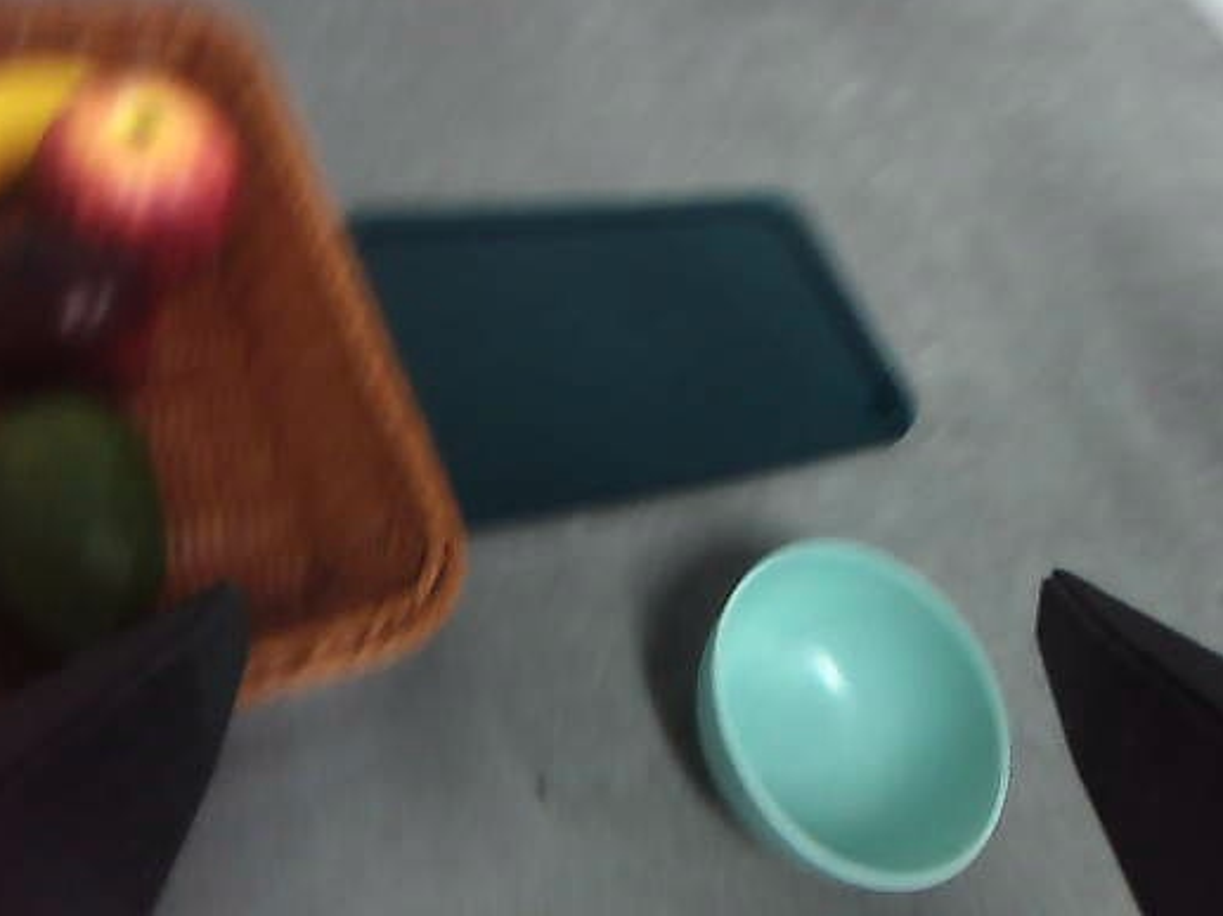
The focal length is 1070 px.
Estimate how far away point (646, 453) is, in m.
0.470
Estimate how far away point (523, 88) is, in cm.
58.0
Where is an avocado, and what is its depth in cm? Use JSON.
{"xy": [69, 521], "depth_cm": 30.8}
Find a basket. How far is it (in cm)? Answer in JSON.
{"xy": [372, 493], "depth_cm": 36.7}
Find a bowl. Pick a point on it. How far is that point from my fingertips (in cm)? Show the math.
Where the fingertips would meet: pixel (655, 607), depth ≈ 12.3 cm
Bowl: pixel (855, 715), depth ≈ 42.3 cm
Ahead = object depth − fingertip depth = 42.3 − 12.3 = 30.0 cm
Right of the fingertips ≈ 8.1 cm
Down from the fingertips ≈ 11.4 cm
Straight-line distance = √(ahead² + right² + down²) = √(30.0² + 8.1² + 11.4²) = 33.1 cm
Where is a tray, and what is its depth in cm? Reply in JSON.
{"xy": [618, 351], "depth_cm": 49.7}
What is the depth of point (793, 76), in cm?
68.7
